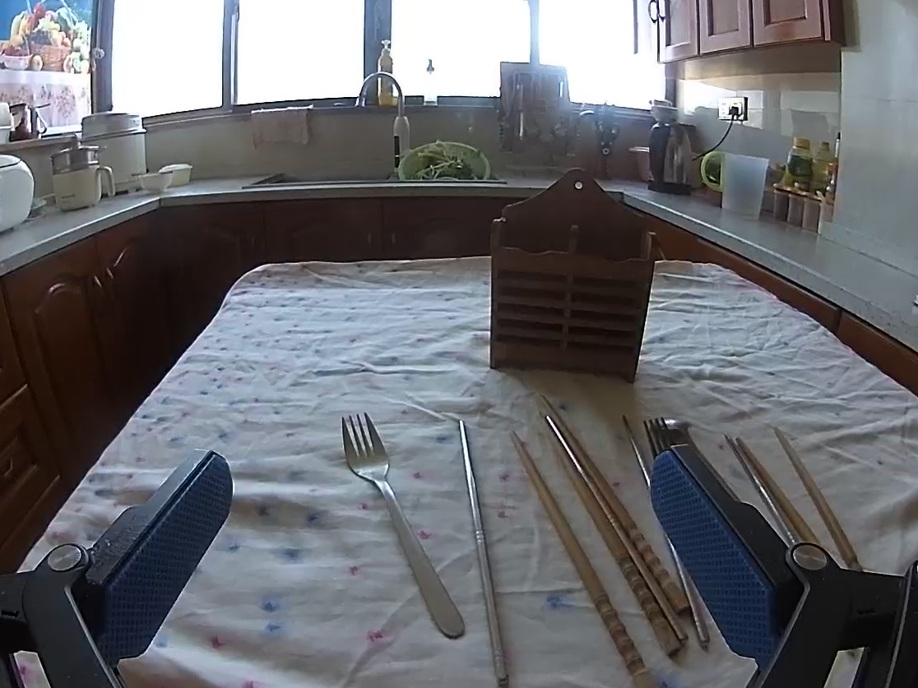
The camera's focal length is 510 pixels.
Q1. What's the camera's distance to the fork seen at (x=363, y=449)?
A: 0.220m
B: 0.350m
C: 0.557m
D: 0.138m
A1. B

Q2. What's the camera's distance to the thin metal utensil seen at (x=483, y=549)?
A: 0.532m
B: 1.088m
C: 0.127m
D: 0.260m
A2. D

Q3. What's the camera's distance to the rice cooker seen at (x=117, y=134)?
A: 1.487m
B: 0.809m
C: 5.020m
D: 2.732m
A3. A

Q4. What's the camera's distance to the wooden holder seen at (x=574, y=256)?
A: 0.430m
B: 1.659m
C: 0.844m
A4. A

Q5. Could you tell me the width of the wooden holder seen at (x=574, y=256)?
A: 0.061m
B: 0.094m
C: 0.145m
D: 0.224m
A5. C

